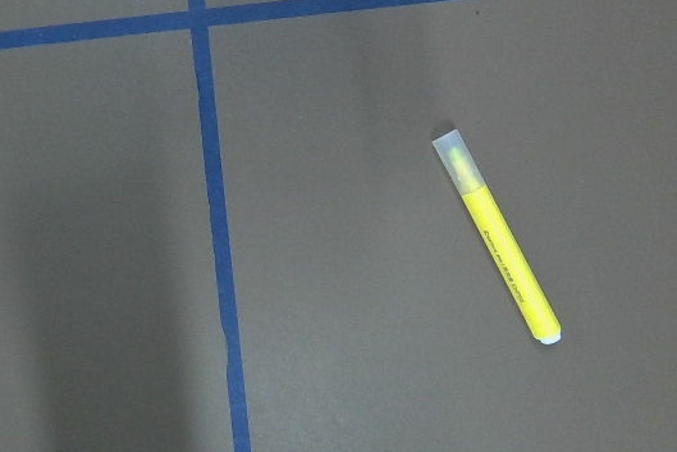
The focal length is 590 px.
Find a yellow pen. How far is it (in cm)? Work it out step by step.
Position in the image: (451, 147)
Opposite edges: (444, 134), (553, 342)
Span in the image = sqrt((553 - 444)^2 + (342 - 134)^2) = 235 px
Actual span: about 13.5 cm
Distance from the camera = focal length * actual span / span in the image = 590 * 13.5 / 235 = 33.9 cm
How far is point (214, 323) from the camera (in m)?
0.356
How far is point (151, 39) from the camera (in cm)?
35.0
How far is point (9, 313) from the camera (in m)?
0.360
